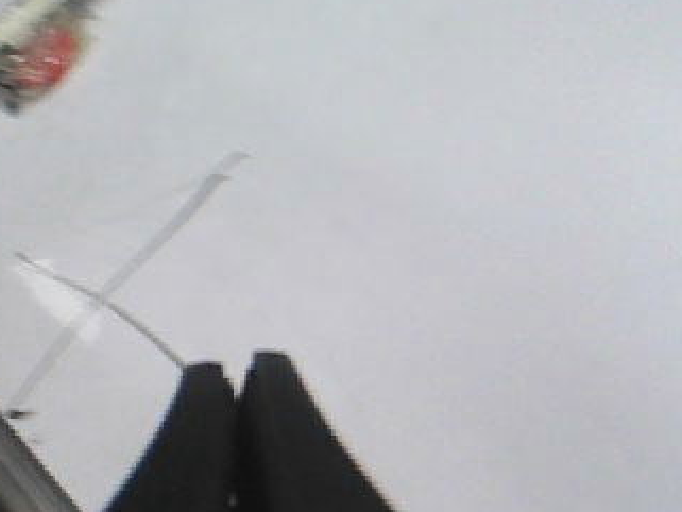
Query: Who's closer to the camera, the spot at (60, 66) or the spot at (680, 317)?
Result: The spot at (680, 317).
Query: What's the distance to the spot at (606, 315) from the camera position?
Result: 33.0cm.
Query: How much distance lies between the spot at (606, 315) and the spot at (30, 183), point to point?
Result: 21.9cm.
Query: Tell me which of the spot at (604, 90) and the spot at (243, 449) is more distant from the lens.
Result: The spot at (604, 90).
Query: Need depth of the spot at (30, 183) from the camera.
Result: 40.1cm.
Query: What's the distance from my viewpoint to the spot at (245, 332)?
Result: 36.1cm.
